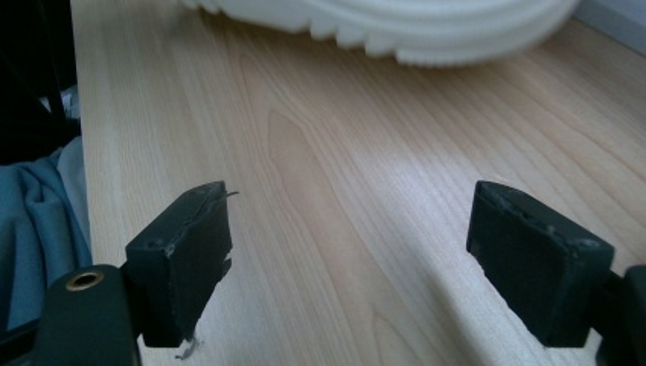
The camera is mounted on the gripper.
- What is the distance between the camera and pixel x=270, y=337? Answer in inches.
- 5.7 inches
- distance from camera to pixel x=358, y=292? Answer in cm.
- 14.5 centimeters
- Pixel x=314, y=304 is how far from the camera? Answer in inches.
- 5.8 inches
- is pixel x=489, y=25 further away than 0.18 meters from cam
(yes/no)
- no
